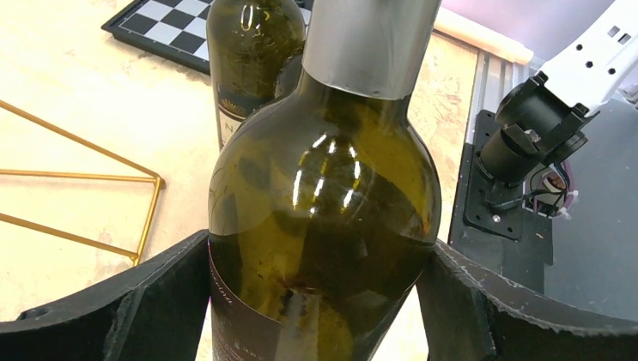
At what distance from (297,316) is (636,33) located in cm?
37.3

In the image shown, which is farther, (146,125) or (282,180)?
(146,125)

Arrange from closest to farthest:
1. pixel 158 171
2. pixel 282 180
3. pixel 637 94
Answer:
pixel 282 180
pixel 158 171
pixel 637 94

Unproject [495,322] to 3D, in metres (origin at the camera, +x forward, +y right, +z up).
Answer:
(0.075, 0.037, -0.030)

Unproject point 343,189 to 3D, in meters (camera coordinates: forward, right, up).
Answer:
(0.096, 0.007, -0.002)

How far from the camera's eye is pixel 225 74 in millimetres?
282

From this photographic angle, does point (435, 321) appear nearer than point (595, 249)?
Yes

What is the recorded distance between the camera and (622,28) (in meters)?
0.303

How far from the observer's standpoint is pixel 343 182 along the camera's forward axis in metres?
0.096

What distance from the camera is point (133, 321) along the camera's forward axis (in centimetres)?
8.7

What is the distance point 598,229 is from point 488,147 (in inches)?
6.92

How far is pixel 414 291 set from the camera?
0.378 metres

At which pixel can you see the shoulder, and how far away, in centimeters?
(325,219), 9.6 centimeters

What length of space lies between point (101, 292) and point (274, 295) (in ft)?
0.143

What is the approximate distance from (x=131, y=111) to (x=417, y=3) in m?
0.446

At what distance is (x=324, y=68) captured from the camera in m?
0.091

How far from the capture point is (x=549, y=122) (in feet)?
1.191

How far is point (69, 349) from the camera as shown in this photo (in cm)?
6.6
